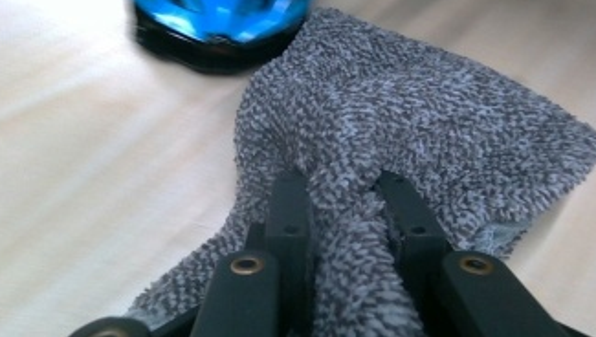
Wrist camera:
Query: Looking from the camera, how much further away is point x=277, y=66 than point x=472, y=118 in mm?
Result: 30 mm
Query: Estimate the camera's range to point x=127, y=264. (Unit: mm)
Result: 113 mm
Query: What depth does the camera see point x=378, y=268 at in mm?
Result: 72 mm
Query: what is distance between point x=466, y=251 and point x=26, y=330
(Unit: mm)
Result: 110 mm
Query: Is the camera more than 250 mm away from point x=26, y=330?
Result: no
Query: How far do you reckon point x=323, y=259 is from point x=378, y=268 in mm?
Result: 11 mm
